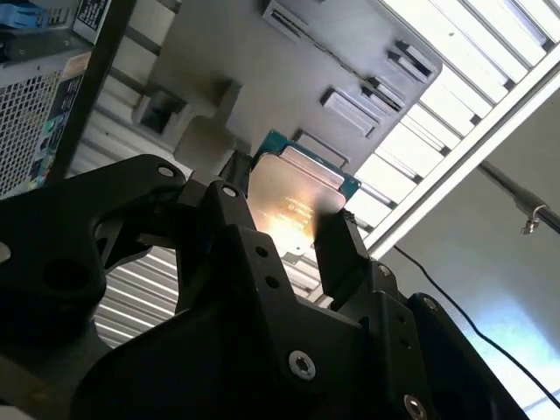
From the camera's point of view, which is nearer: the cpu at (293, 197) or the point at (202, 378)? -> the point at (202, 378)
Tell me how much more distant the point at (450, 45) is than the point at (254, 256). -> 22.7 cm
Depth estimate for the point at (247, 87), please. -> 31.7 cm
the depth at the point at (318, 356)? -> 6.6 cm
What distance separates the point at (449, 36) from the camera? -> 30.5 cm
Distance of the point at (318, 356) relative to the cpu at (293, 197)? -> 7.9 cm
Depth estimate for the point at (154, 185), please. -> 9.5 cm
